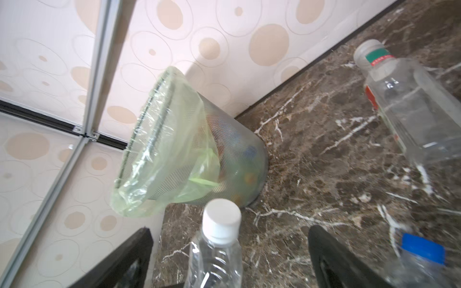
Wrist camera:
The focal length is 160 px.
Query: Which is closer to the manipulator's fingertips, the white cap seen at (221,212) or the blue-capped bottle seen at (415,271)?
Result: white cap
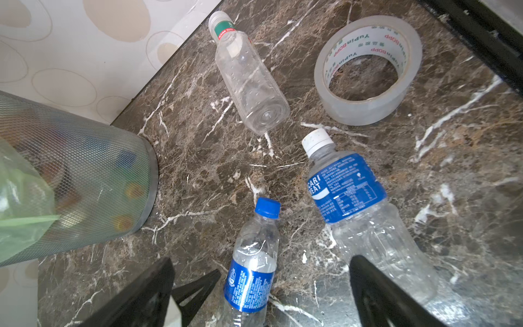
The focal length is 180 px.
Query: Which is closer to the manipulator's fingertips, the Pocari bottle seen at (349,195) or the tape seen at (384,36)?
Result: Pocari bottle
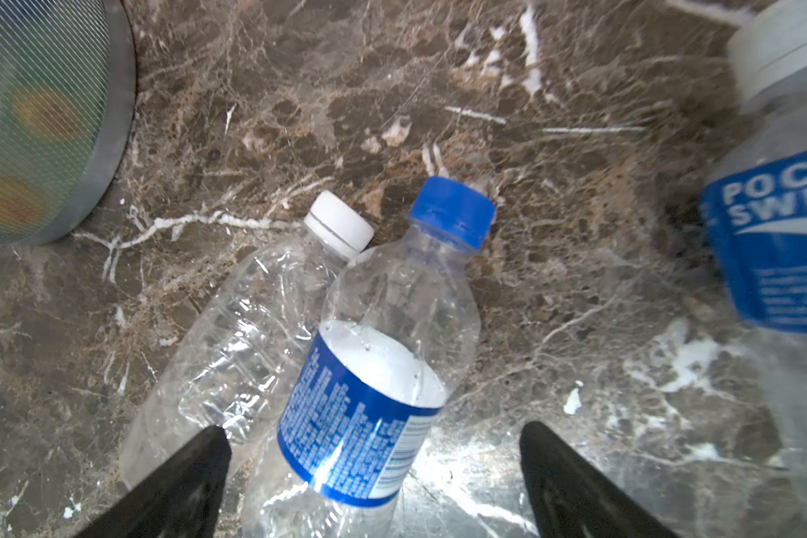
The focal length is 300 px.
Query: Which is closer to the manipulator's fingertips, the Pocari bottle seen at (340,477) or the white cap seen at (334,222)?
Result: Pocari bottle
